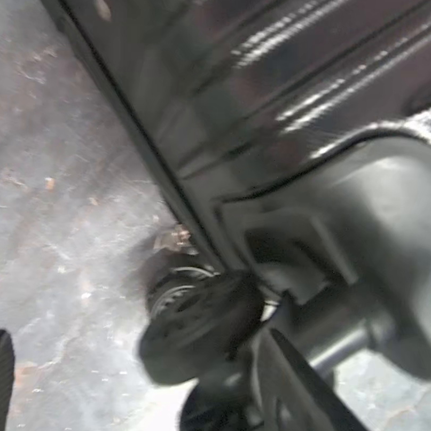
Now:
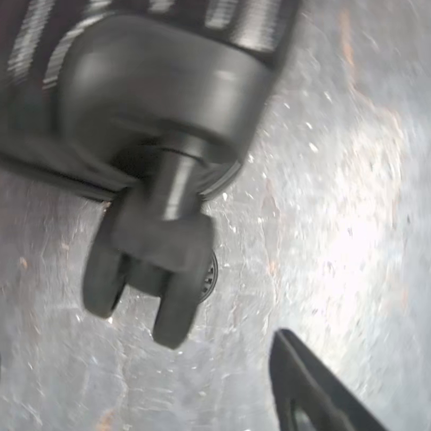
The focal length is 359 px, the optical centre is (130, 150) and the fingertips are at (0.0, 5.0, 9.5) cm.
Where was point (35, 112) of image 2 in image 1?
[268, 165]
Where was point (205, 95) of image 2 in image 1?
out of view
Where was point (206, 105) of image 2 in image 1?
out of view
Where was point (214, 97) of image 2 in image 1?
out of view
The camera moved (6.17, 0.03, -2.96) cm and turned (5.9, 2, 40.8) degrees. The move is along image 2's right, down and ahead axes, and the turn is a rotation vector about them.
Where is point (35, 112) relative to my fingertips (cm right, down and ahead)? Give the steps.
In image 1: (268, 165)
Lens distortion: small
Corrected for the turn = (268, 165) rotated by (-5.9, -2, -40.8) degrees = (243, 110)
Shift in x = 243 - 35 = 208 px
Pixels from centre = 243 - 130 = 113 px
Depth = (focal length · move right - pixels from centre · move ahead) / shift = (359 · 6.17 - 113 · (-2.96)) / 208 = (2215.03 - (-334.48)) / 208 = 2549.51 / 208 = 12.3 cm
Right of the camera = (x - centre x) · depth / focal length = (35 - 130) · 12.3 / 359 = -3.3 cm
Down from the camera = (y - centre y) · depth / focal length = (112 - 150) · 12.3 / 359 = -1.3 cm
From the fingertips = (right, down, depth) - fingertips = (-3.3, -1.3, 12.3) - (0.0, 5.0, 9.5) = (-3.3, -6.3, 2.8) cm
Between the fingers? no
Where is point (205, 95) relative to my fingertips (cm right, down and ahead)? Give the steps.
In image 1: out of view, so can't triangulate
Depth ≈ 11.8 cm
Right of the camera = (x - centre x) · depth / focal length = (205 - 130) · 11.8 / 359 = 2.5 cm
Down from the camera = (y - centre y) · depth / focal length = (95 - 150) · 11.8 / 359 = -1.8 cm
From the fingertips = (right, down, depth) - fingertips = (2.5, -1.8, 11.8) - (0.0, 5.0, 9.5) = (2.5, -6.8, 2.3) cm
Between the fingers? no
